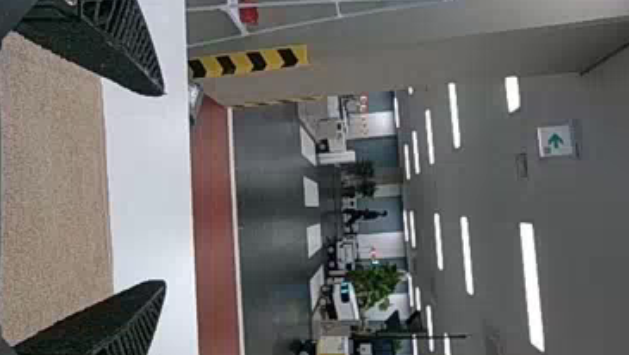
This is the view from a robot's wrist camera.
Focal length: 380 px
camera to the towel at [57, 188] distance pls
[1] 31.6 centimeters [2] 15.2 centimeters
1
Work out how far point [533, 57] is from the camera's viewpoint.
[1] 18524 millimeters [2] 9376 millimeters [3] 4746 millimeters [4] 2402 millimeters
4
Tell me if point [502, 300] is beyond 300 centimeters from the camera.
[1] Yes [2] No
1
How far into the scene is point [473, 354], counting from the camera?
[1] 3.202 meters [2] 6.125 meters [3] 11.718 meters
2
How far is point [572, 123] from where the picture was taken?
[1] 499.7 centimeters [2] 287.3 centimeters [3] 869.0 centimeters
2
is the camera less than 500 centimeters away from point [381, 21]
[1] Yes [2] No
1
